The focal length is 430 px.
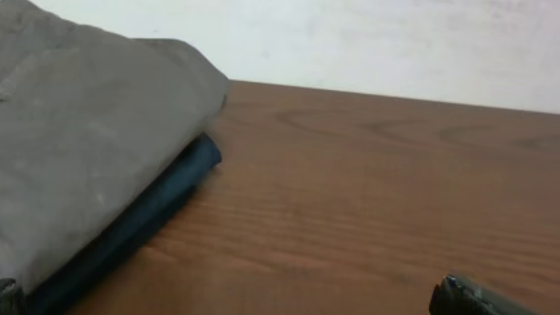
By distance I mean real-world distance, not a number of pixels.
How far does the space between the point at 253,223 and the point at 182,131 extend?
0.368ft

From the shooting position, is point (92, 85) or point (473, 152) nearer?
point (92, 85)

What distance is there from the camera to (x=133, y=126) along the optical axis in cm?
26.1

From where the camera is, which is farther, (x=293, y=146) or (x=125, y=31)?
(x=125, y=31)

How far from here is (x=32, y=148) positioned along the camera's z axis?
219mm

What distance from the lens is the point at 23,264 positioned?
6.83 inches

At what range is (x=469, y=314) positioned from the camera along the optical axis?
8.7 cm

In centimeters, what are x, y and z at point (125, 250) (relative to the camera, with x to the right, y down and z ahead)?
(-10.5, 6.3, 28.1)

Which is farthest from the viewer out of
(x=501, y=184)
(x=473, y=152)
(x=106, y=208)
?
(x=473, y=152)

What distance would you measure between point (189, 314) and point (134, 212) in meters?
0.078

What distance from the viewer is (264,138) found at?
0.487 meters

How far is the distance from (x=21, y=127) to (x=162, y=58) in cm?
11.7

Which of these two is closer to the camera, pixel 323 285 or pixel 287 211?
pixel 323 285

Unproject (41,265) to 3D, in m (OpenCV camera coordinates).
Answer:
(-0.108, 0.049, 0.183)

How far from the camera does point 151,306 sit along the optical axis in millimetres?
278

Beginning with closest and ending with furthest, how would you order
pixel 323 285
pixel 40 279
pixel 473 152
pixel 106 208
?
pixel 40 279
pixel 106 208
pixel 323 285
pixel 473 152

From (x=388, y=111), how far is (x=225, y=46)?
0.238m

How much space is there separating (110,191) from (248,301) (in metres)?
0.129

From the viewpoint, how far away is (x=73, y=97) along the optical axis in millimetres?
270

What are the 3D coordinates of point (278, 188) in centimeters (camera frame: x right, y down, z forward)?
(-0.3, 2.9, 41.1)

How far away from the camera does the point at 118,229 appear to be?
0.818ft

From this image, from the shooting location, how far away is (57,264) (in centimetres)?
19.5

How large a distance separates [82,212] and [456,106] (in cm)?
56.9
